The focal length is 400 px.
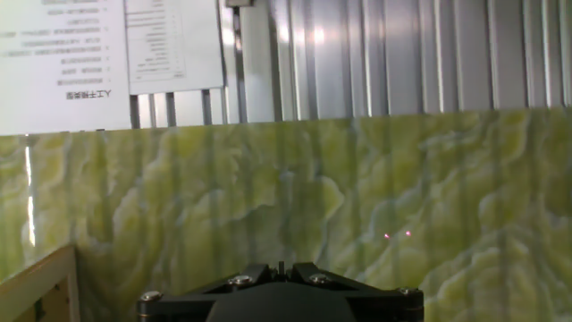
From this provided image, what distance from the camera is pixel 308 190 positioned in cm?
45.4

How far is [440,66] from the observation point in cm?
45.6

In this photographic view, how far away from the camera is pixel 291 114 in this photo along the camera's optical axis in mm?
455

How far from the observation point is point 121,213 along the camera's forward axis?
17.85 inches

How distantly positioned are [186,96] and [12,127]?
19.7 centimetres

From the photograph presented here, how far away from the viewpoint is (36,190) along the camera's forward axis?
45.3 cm

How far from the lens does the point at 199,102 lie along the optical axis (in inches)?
17.88

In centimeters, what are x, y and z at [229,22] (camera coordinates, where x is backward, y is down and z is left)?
(-45.3, -15.0, 6.7)

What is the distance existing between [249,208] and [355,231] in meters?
0.121

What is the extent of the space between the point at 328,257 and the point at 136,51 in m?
0.314

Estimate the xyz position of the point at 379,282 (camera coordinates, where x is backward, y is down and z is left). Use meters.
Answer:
(-0.455, 0.140, -0.102)

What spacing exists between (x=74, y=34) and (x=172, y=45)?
4.26 inches

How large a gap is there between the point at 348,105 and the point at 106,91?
0.270 m

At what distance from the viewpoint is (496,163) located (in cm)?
45.5

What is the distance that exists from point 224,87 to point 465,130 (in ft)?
0.900

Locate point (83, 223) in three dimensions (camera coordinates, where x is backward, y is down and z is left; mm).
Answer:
(-453, 73, 229)

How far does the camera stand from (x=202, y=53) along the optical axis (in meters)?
0.452

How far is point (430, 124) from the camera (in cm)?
45.4
